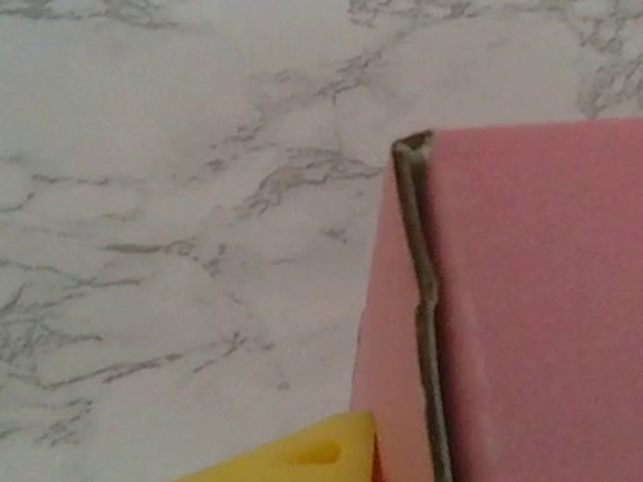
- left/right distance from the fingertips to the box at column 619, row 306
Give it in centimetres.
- Right 1.5cm.
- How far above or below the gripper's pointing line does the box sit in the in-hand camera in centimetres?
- Up 4.1cm.
